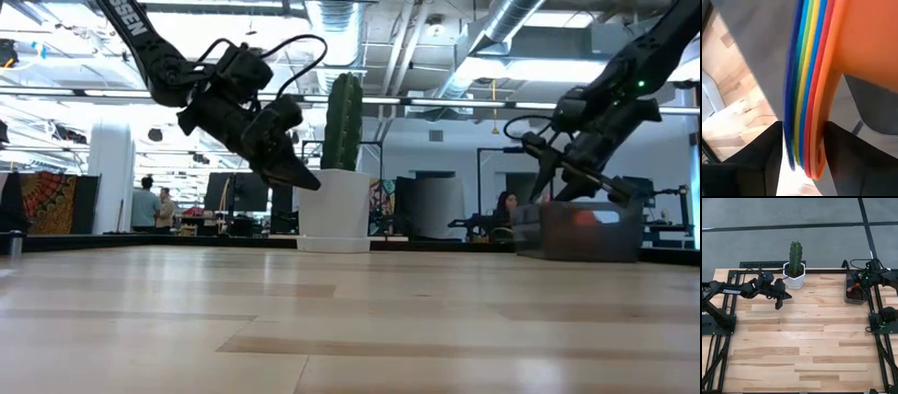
Range to the surface at (759, 108) (cm)? Format: JSON
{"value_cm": 30.1}
Range to the surface at (800, 187) (cm)? Format: JSON
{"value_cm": 36.0}
Range to the surface at (714, 92) (cm)? Format: JSON
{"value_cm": 34.5}
Range to the surface at (847, 123) (cm)? Format: JSON
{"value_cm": 20.0}
Range to the surface at (720, 146) (cm)? Format: JSON
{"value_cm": 58.9}
Range to the surface at (860, 183) (cm)? Format: JSON
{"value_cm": 6.4}
Estimate the distance between the camera and the surface at (784, 26). (in cm) Format: JSON
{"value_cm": 18.4}
Please give distance of the surface at (759, 108) from the surface at (784, 26). (in cm) Format: JSON
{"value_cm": 15.8}
